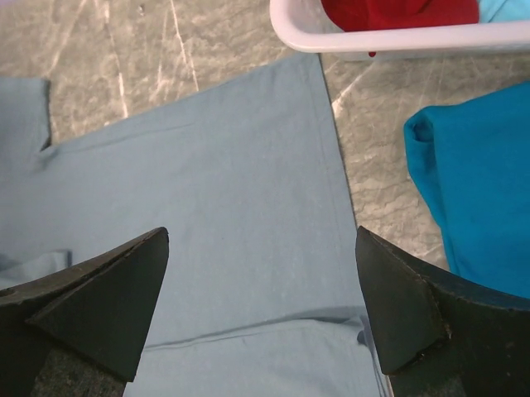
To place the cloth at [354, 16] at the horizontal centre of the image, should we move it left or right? left
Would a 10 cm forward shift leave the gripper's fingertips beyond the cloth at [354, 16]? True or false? false
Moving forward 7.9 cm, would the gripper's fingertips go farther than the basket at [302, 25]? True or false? false
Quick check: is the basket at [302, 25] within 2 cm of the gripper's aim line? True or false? false
